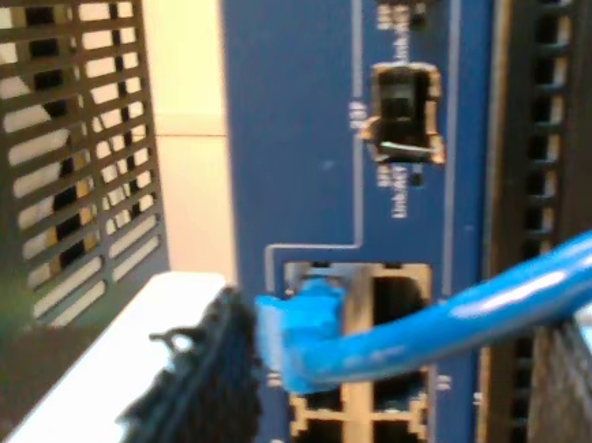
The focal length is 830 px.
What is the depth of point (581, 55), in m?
0.128
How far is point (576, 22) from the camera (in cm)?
12.7
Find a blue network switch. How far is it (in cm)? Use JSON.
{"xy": [359, 75], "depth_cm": 14.0}
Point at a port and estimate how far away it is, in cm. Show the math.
Location: (401, 134)
Edge pixels: (403, 64), (403, 162)
Size in pixels = 162 - 64 = 98 px
Real size ≈ 1.6 cm
Depth = focal length * real size / size in pixels = 830 * 1.6 / 98 = 13.6 cm
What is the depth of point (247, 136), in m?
0.145
